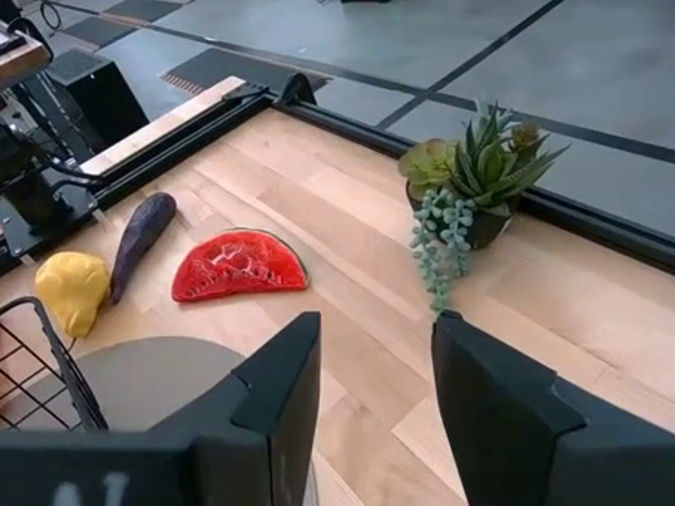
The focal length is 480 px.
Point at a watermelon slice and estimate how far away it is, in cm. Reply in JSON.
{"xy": [240, 267], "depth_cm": 49.4}
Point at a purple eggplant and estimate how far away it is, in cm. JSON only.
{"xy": [141, 228], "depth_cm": 59.9}
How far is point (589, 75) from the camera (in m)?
2.194
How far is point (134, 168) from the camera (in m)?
0.756
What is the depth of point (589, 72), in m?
2.205
